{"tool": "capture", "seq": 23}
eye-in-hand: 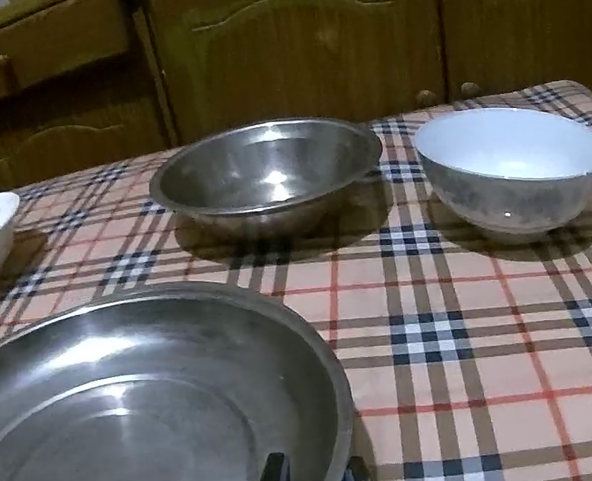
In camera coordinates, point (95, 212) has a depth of 469 millimeters.
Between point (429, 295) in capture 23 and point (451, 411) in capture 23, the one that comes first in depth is point (451, 411) in capture 23.
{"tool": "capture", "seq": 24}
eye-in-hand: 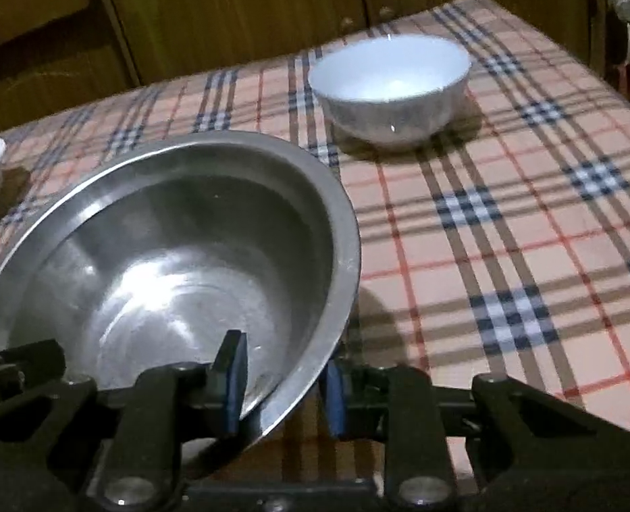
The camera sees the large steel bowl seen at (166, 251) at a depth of 215 millimeters.
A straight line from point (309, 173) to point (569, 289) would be 167 millimeters long.
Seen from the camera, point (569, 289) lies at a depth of 251 millimeters.
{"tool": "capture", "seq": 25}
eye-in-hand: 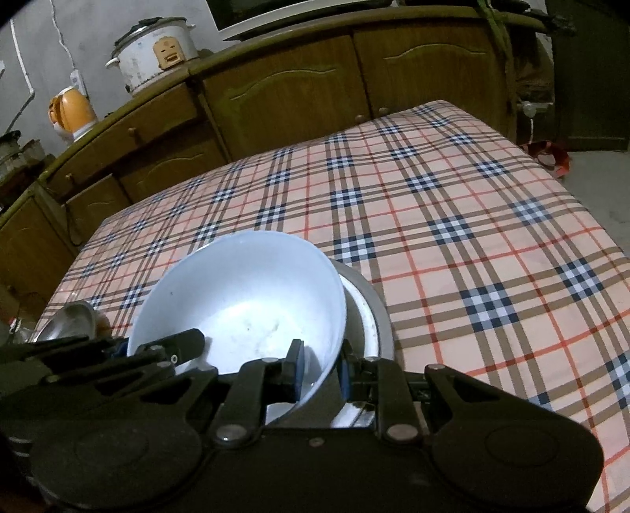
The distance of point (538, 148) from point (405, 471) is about 1127 millimeters.
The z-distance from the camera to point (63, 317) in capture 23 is 234 millimeters.
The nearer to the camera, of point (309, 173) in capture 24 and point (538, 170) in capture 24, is point (309, 173) in capture 24.
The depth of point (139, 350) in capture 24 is 198 millimeters.
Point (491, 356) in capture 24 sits 234 millimeters from the camera.
